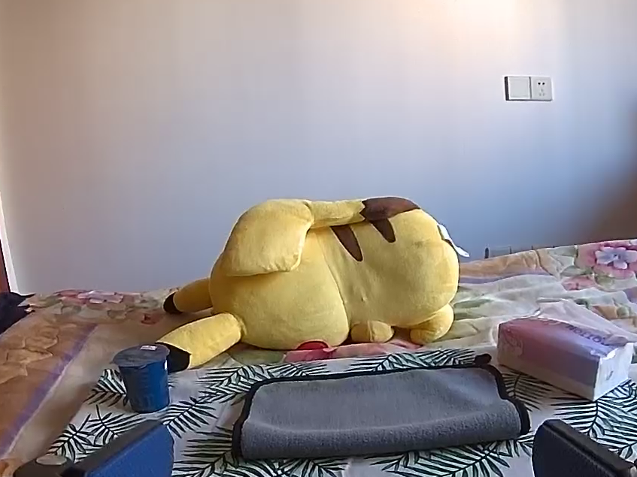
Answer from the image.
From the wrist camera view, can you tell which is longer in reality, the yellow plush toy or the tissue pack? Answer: The yellow plush toy.
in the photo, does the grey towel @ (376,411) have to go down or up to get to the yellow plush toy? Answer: Up.
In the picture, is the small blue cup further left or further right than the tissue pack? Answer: Left.
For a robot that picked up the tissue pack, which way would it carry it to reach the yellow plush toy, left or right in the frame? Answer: Left.
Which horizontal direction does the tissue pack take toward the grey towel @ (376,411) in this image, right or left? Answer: Left.
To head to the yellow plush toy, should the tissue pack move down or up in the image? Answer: Up.
